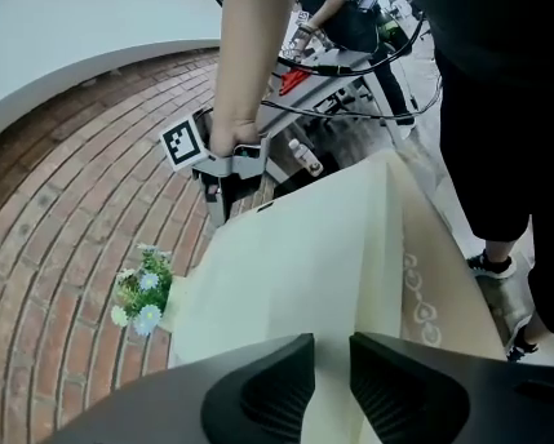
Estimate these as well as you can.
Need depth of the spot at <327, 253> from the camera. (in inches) 5.4 in
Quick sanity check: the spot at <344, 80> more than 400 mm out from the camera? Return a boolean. true
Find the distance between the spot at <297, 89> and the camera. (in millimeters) 1017 mm
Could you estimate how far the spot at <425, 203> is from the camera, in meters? 0.178 m
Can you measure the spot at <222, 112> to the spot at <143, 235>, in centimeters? 44.0 cm
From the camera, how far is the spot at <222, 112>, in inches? 11.1 in
